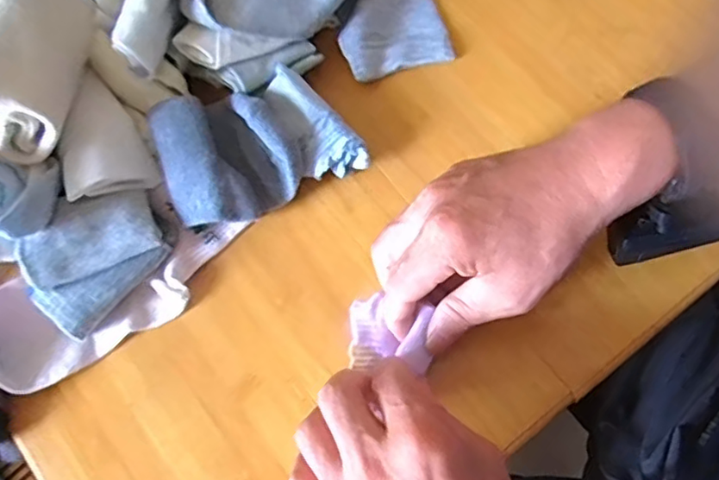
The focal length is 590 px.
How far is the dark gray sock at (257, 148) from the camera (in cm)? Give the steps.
Edge pixels: (168, 197), (363, 141)
Actual size ≈ 13.6 cm
Size in pixels = sqrt((363 - 168)^2 + (197 - 141)^2) = 203 px
Distance = focal length * actual size / size in pixels = 590 * 13.6 / 203 = 39.5 cm
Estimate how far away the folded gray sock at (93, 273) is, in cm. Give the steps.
Edge pixels: (34, 304), (147, 195)
Actual size ≈ 10.0 cm
Size in pixels = sqrt((147 - 34)^2 + (304 - 195)^2) = 157 px
Distance = focal length * actual size / size in pixels = 590 * 10.0 / 157 = 37.6 cm
